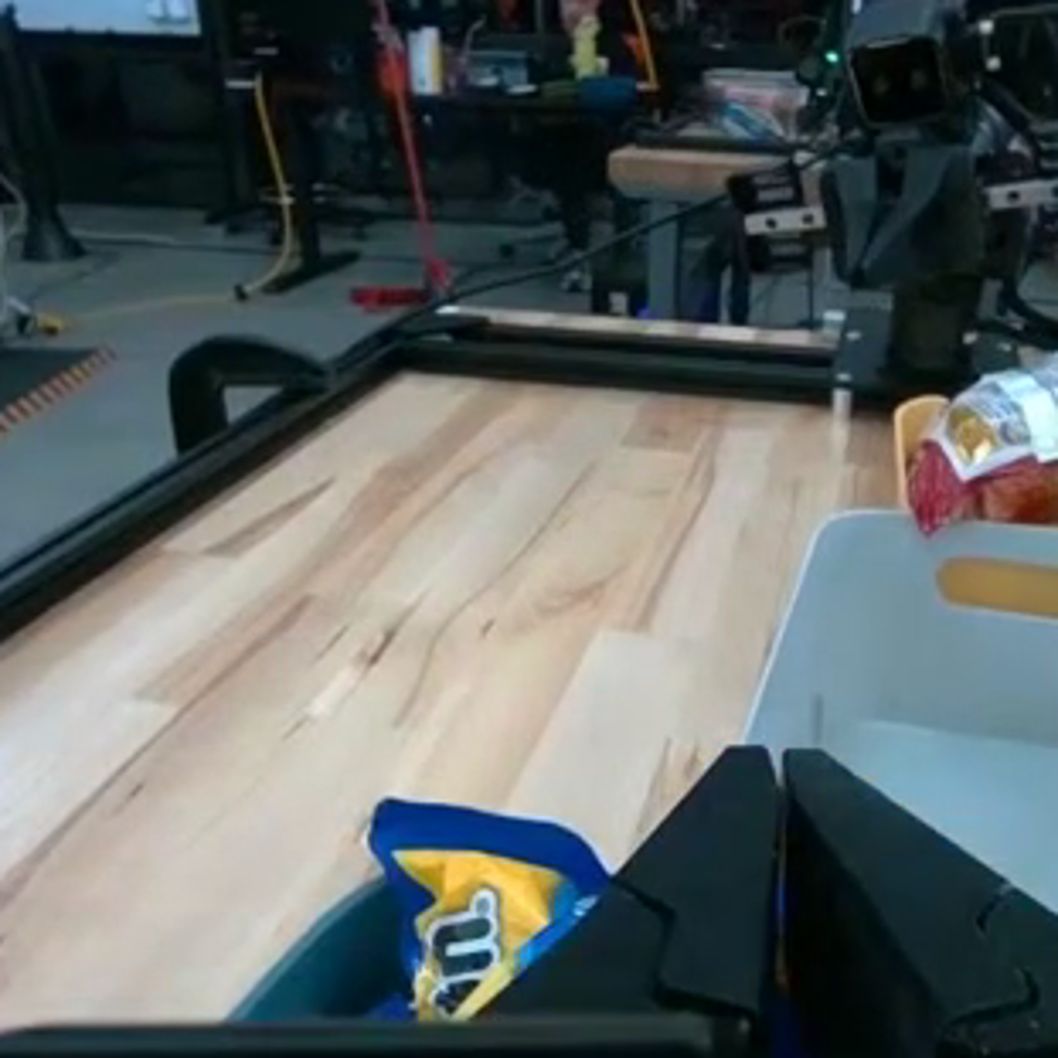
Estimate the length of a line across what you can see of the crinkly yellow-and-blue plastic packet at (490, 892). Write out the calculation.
True span ≈ 3.4 cm
Edges: (409, 914), (596, 864)
Span in the image = sqrt((596 - 409)^2 + (914 - 864)^2) = 194 px
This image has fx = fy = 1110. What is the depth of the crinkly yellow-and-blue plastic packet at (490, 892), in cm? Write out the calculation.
Distance = focal length * true span / span in the image = 1110 * 3.4 / 194 = 19.5 cm
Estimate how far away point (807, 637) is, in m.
0.361
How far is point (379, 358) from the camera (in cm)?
78.2
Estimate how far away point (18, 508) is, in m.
2.756
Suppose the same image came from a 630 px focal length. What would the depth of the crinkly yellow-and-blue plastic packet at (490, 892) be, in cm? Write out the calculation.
Distance = focal length * true span / span in the image = 630 * 3.4 / 194 = 11.0 cm
